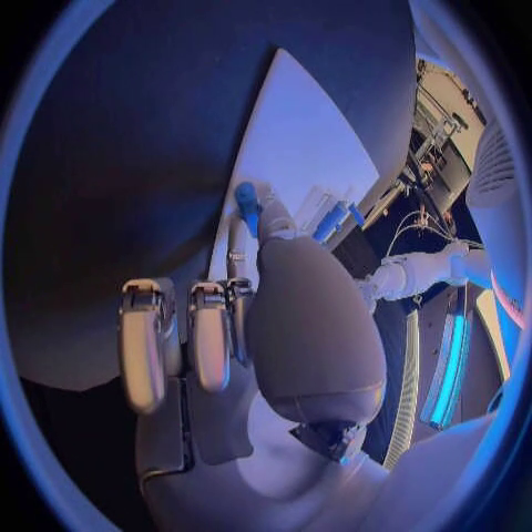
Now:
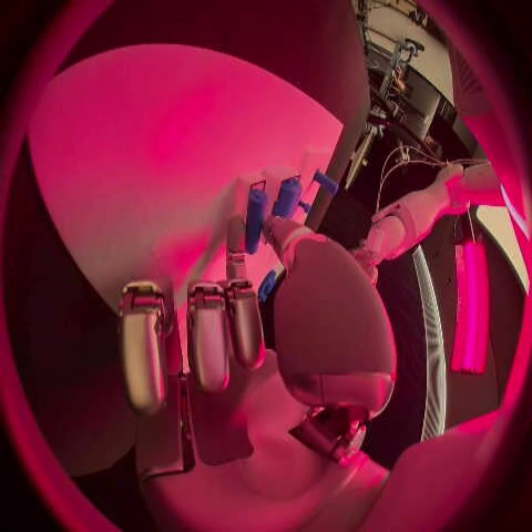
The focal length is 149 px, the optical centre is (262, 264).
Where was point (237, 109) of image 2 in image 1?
[335, 147]
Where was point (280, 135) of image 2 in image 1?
[344, 171]
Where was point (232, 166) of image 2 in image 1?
[318, 177]
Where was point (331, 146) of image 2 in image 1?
[366, 189]
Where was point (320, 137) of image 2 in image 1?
[362, 180]
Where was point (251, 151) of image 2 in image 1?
[328, 173]
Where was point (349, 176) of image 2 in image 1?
[368, 219]
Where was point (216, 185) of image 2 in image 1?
[307, 183]
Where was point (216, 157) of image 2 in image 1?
[316, 168]
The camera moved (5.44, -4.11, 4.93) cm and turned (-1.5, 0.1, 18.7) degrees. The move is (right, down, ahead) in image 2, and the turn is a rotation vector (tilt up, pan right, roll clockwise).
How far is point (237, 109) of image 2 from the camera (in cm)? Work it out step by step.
Same point in image 1: (335, 147)
Lens distortion: too large to triangulate
Estimated depth ≈ 7.2 cm
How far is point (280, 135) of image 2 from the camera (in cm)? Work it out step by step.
Same point in image 1: (344, 171)
Lens distortion: too large to triangulate
Estimated depth ≈ 11.7 cm
